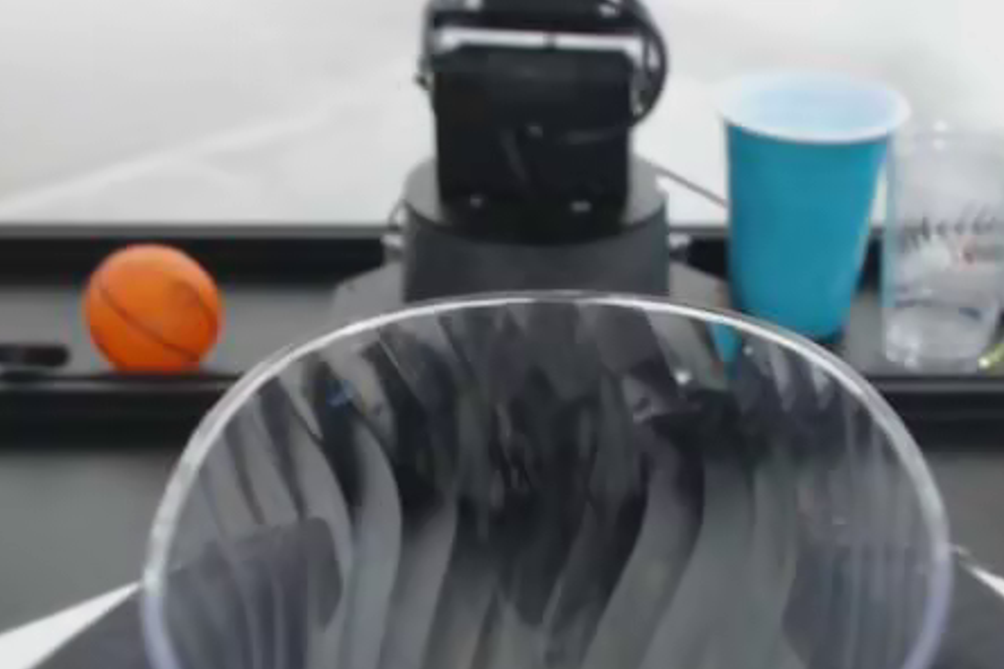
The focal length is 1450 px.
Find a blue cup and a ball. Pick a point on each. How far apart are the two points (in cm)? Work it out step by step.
Blue cup: pixel (828, 170), depth ≈ 66.7 cm
Ball: pixel (150, 306), depth ≈ 65.3 cm
Difference in the image plane ≈ 31.6 cm
Depth difference = 66.7 - 65.3 = 1.4 cm
Total distance = sqrt(difference in the image plane^2 + depth difference^2) = sqrt(31.6^2 + 1.4^2) = 31.6 cm
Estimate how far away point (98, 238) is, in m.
0.771
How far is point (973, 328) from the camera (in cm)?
70.7
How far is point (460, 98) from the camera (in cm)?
59.5
